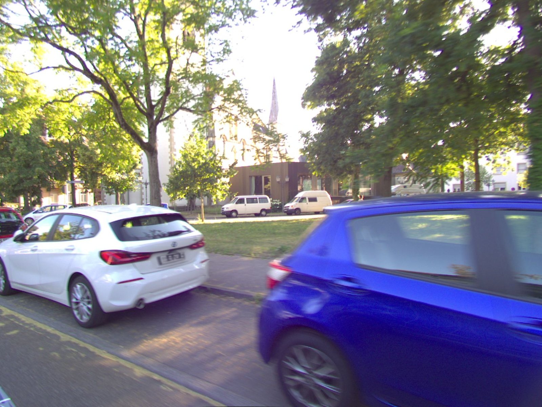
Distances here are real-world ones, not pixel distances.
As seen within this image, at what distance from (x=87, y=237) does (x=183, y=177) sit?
63.9 feet

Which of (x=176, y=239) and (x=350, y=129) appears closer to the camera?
(x=176, y=239)

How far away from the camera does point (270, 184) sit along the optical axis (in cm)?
4824

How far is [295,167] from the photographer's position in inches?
1532

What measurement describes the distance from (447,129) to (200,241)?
45.2 feet

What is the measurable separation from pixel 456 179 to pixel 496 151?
19.6m

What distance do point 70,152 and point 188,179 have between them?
36593 mm

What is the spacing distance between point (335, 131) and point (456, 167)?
254 inches

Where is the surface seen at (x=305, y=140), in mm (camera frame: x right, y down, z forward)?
(2839, -5155, 28801)

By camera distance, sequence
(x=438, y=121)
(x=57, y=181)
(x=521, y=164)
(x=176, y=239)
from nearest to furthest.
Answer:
(x=176, y=239) → (x=438, y=121) → (x=57, y=181) → (x=521, y=164)

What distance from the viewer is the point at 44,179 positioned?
29.6m

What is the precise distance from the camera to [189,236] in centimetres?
449

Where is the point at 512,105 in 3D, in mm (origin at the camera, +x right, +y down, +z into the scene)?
(5891, -2331, 8790)

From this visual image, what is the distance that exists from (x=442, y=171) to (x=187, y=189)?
14.7 m

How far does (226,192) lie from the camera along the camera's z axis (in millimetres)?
22691

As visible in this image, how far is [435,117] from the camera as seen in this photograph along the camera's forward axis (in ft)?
26.5

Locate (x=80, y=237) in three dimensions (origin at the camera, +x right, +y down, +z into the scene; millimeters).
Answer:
(-2412, 425, 4101)

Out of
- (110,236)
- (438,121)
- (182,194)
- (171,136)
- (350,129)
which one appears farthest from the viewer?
(171,136)

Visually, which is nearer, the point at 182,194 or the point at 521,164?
the point at 182,194

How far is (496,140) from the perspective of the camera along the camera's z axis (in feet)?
101

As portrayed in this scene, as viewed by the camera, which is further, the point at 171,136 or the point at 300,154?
the point at 171,136

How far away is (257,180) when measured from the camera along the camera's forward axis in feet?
149

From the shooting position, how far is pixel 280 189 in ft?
128
